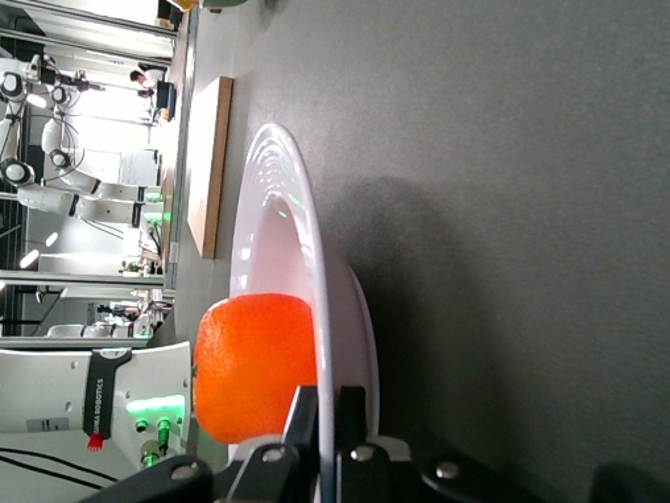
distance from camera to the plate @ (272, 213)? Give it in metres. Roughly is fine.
0.26 metres

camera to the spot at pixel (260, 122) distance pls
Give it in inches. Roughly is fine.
18 inches

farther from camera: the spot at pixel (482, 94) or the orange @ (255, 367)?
the orange @ (255, 367)

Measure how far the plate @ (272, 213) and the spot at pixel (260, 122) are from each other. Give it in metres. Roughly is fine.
0.22 metres

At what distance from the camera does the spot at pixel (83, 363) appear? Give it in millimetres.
731 millimetres

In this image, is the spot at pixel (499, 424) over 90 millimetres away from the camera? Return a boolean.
true

